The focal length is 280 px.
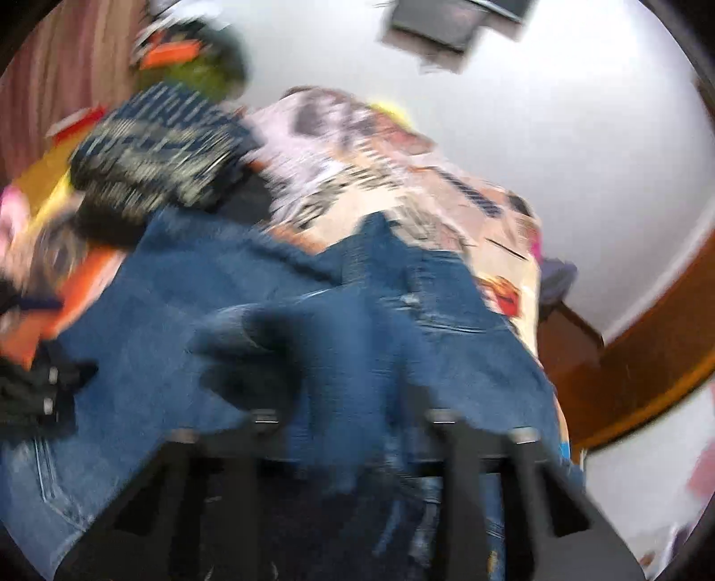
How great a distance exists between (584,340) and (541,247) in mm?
806

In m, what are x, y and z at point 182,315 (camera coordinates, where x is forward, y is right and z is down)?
(0.179, -0.124, 0.014)

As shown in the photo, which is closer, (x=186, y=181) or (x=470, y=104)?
(x=186, y=181)

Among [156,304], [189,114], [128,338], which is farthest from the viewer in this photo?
[189,114]

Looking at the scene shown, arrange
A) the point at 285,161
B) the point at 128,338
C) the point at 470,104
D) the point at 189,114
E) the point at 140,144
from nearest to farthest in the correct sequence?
1. the point at 128,338
2. the point at 140,144
3. the point at 189,114
4. the point at 285,161
5. the point at 470,104

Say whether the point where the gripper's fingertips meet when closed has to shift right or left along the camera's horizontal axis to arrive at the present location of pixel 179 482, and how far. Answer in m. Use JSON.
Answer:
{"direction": "left", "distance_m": 0.044}

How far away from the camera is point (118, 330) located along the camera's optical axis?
14.9cm

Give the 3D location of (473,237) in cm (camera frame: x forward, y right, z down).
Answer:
(52.2, 25.9, -12.2)

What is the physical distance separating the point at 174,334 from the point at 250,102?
1624mm

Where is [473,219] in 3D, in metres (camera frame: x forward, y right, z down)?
(0.536, 0.269, -0.166)

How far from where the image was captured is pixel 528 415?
18.5cm

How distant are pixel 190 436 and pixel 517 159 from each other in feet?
4.808

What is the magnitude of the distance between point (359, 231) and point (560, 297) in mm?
1345

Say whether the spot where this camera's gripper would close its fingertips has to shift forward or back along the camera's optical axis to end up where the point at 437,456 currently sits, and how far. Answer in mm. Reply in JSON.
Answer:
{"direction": "back", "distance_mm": 64}

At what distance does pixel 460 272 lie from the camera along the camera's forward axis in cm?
24.1

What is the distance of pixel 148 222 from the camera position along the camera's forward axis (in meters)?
0.214

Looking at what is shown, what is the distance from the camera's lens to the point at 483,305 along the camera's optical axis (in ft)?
0.753

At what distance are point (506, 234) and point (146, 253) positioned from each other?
2.161 feet

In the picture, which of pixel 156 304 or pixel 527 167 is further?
pixel 527 167

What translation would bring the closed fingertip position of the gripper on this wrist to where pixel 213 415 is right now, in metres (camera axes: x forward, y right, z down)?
(0.002, -0.077, 0.030)

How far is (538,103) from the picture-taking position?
0.790 m

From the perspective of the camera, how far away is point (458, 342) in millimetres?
213

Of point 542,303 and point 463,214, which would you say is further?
point 542,303

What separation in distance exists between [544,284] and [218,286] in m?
1.375

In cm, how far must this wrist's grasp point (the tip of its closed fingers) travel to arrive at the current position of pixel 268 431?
6.0

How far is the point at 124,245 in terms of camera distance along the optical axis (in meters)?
0.250

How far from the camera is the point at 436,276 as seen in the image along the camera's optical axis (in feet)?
0.783
